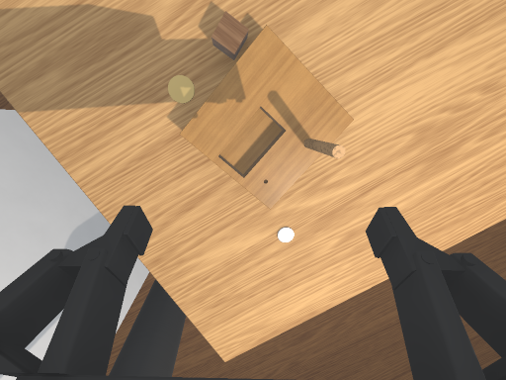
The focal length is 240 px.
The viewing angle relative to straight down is 17°.
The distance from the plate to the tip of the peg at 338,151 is 6.7cm.
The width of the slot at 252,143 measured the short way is 3.2cm.
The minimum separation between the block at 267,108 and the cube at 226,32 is 0.6cm.
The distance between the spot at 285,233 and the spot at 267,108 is 14.1cm.
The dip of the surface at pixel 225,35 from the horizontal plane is 0°.
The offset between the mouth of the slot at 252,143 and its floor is 1.7cm.
